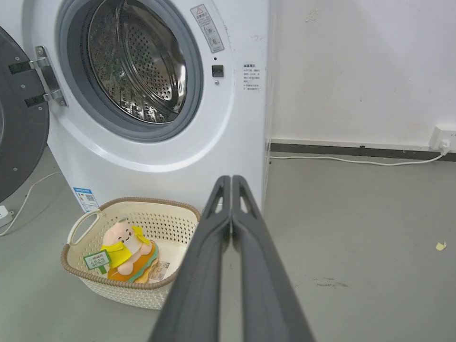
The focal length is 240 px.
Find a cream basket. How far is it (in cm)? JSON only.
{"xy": [166, 219], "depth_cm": 66.4}
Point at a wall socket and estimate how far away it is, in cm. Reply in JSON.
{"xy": [447, 132], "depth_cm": 86.9}
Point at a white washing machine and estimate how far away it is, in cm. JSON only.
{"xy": [58, 88], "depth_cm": 56.6}
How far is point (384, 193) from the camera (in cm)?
85.0
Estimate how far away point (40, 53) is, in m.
0.52
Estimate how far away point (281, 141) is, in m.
1.05
